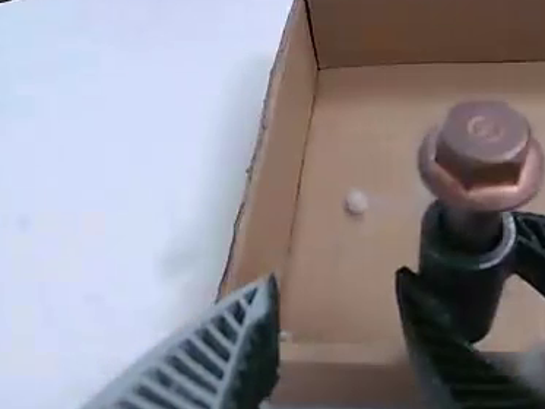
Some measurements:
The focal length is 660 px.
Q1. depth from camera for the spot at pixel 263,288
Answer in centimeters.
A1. About 12.5 cm.

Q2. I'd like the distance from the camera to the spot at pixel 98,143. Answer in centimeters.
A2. About 30.2 cm.

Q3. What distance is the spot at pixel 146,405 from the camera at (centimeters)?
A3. About 9.8 cm.

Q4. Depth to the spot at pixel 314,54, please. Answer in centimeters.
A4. About 28.9 cm.

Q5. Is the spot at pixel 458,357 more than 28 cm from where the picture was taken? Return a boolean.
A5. False

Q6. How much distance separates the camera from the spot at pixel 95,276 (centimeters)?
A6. About 25.7 cm.

